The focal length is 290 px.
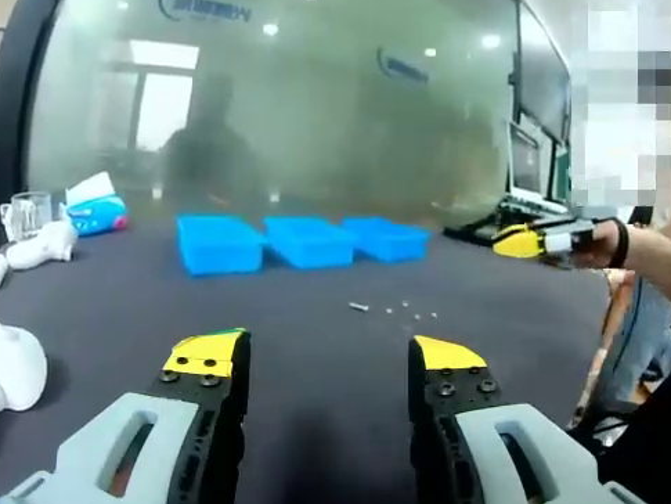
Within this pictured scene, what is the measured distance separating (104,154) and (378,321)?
0.637m

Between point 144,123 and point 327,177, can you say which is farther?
point 327,177

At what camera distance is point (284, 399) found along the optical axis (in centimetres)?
19.9

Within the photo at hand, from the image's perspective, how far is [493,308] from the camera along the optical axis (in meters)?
0.379

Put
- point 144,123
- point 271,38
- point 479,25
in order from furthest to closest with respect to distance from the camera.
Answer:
point 479,25, point 271,38, point 144,123

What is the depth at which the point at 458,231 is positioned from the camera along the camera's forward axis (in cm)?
85.5

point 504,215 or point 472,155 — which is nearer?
point 504,215

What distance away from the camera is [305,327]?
1.028 ft

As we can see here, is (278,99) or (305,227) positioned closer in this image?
(305,227)

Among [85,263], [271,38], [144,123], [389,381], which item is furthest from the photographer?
[271,38]

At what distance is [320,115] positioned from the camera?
712 mm

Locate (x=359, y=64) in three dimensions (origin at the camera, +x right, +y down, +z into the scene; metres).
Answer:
(0.070, -0.538, 0.722)

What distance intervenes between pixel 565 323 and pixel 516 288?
0.493 feet

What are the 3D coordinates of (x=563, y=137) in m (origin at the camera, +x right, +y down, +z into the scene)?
(0.911, -0.418, 0.835)

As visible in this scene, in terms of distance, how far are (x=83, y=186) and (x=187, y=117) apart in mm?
281

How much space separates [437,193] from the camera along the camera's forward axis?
39.99 inches

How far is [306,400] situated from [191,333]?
5.55 inches

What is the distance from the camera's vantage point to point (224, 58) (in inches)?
21.40

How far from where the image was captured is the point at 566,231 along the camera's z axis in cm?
26.8

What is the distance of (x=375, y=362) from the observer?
10.13 inches

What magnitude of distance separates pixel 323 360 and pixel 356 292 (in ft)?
0.587

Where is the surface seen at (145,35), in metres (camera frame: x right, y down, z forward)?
(-0.439, -0.476, 0.424)

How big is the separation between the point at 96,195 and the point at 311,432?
21.89 inches
